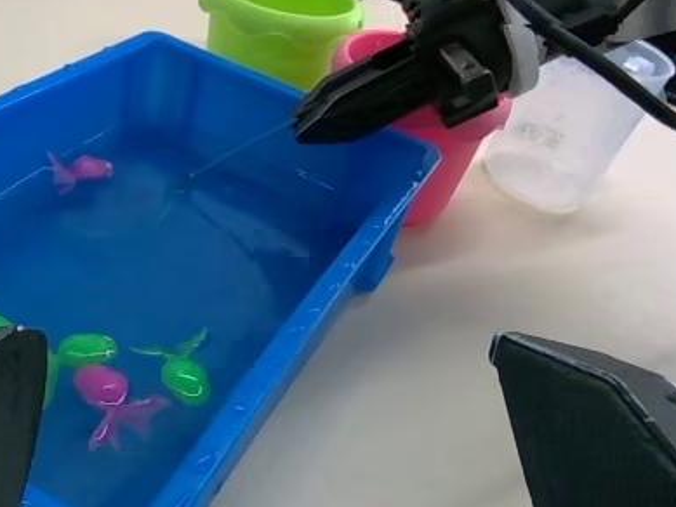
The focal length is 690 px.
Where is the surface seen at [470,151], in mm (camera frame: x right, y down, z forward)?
(74, -57, 413)

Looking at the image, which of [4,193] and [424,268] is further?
[424,268]

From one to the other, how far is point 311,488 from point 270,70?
0.28 meters

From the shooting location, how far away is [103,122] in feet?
1.25

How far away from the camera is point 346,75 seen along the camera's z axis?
1.111 feet

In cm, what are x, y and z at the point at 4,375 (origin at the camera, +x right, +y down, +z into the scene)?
(-4.1, 1.5, 7.8)

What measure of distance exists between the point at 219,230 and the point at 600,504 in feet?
1.04

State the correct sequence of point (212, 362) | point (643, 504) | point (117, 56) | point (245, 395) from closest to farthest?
point (643, 504), point (245, 395), point (212, 362), point (117, 56)

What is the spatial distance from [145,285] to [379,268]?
0.12 m

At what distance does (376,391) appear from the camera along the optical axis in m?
0.32

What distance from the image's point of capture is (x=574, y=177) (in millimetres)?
499

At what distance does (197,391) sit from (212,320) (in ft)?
0.17

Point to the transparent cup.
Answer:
[562, 139]

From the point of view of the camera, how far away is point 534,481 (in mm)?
93

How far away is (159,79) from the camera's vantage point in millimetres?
407

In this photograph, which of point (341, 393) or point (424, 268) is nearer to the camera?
point (341, 393)

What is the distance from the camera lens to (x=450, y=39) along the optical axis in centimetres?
31.4

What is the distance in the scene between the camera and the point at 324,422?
29.2cm
